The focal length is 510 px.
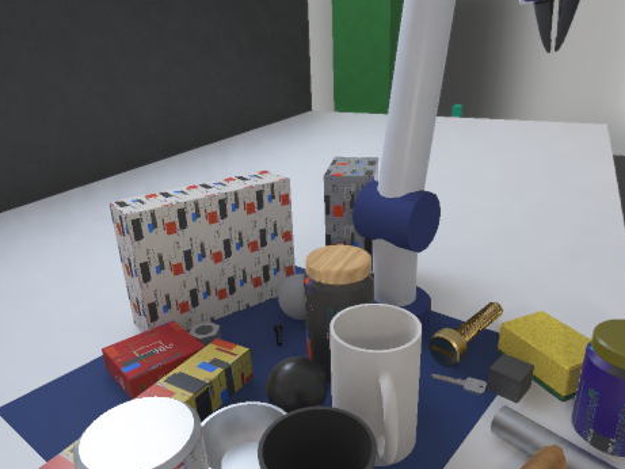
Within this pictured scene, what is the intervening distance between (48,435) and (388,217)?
15.15 inches

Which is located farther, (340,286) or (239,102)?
(239,102)

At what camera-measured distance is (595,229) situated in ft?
2.865

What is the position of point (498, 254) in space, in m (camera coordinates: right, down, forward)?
(0.292, 0.031, 0.795)

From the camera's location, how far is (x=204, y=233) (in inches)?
23.65

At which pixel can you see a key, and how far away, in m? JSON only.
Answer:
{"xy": [468, 384], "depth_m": 0.501}

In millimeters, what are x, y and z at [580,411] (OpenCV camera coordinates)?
(228, 151, 423)

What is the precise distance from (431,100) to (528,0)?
316 mm

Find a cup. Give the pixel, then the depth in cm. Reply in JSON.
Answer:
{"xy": [317, 465], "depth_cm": 36.5}

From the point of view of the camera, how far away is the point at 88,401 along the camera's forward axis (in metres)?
0.508

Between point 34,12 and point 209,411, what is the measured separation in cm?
99.1

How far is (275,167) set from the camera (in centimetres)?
135.2

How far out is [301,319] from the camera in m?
0.621

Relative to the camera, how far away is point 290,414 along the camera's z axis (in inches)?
13.77

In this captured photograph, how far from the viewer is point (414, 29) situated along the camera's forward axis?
510 millimetres

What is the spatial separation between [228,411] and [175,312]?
0.194m

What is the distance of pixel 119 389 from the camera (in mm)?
524

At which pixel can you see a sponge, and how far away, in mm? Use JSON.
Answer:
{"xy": [547, 351], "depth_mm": 485}

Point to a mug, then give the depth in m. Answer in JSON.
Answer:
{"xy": [378, 369], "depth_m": 0.378}
